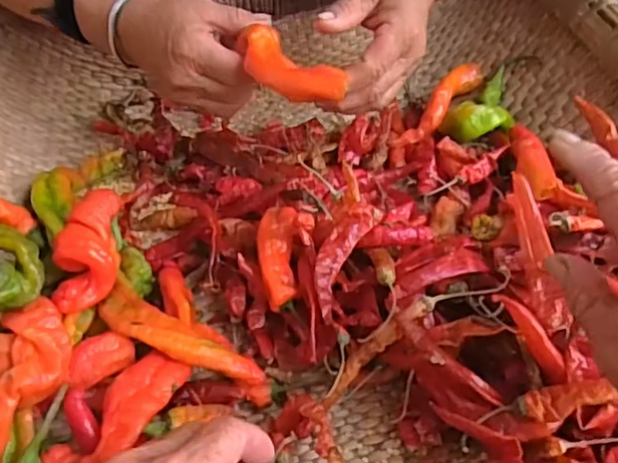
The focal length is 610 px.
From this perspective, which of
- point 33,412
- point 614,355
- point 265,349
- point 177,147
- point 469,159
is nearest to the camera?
point 614,355

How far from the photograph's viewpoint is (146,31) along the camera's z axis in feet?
1.41

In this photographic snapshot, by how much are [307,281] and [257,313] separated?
4.4 cm

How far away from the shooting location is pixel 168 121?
59.8cm

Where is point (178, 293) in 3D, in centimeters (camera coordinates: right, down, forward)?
(-8.8, 4.1, 41.1)

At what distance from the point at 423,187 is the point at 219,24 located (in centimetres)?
20.5

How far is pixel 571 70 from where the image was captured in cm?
53.6

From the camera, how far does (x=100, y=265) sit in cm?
40.0

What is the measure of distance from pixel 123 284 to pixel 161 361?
0.07m

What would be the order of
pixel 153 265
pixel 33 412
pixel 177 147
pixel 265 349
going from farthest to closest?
1. pixel 177 147
2. pixel 153 265
3. pixel 265 349
4. pixel 33 412

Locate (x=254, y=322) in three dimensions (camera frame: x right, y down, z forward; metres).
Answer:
(-0.036, 0.059, 0.401)

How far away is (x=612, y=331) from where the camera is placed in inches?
9.94

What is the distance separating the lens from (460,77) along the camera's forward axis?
583 millimetres

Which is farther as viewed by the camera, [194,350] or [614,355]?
[194,350]

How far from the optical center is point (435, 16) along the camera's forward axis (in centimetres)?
65.9

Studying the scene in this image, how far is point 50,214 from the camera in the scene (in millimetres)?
435

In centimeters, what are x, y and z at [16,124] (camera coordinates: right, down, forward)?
(-24.8, -9.0, 51.9)

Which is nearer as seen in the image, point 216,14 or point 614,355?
point 614,355

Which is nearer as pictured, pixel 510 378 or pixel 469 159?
pixel 510 378

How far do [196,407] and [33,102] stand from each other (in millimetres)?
335

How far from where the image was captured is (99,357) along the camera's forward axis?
1.233 feet

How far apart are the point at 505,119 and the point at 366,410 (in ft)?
0.92

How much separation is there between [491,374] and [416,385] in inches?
1.95
